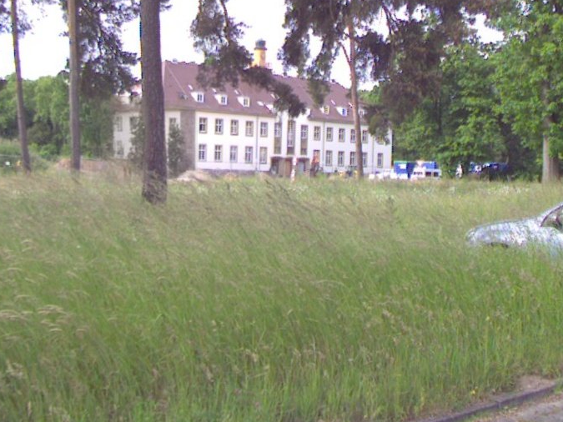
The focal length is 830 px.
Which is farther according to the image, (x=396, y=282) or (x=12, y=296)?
(x=396, y=282)

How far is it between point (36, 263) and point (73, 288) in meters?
0.51

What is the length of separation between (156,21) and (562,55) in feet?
149

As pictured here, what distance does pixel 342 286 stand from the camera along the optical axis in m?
5.21

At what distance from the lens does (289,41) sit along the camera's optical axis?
15563 millimetres

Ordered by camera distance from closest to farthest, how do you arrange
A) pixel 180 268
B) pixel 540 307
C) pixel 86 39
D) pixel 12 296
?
pixel 12 296
pixel 180 268
pixel 540 307
pixel 86 39

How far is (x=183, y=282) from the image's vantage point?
461 cm

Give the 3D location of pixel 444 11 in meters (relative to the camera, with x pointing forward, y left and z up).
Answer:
(10.97, -2.15, 2.55)

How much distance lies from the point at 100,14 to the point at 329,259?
51.3 meters

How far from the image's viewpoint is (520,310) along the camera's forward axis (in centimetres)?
604

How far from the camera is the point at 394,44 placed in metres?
13.3

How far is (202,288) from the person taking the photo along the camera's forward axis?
16.1 feet

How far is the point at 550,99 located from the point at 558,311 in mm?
53717

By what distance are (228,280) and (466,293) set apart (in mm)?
2137

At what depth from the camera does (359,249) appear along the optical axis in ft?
18.6

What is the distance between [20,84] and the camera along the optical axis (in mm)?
46886

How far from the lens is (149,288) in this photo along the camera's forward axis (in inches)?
184

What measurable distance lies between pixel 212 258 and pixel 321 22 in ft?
31.4

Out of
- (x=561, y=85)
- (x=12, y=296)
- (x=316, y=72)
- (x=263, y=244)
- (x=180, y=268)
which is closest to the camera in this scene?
(x=12, y=296)

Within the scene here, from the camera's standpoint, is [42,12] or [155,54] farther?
[42,12]

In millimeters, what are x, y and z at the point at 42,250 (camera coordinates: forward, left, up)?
(4845, 1405, -223)

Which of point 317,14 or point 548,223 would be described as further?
point 317,14

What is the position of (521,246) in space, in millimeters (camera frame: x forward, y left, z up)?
(7051, -2018, -283)
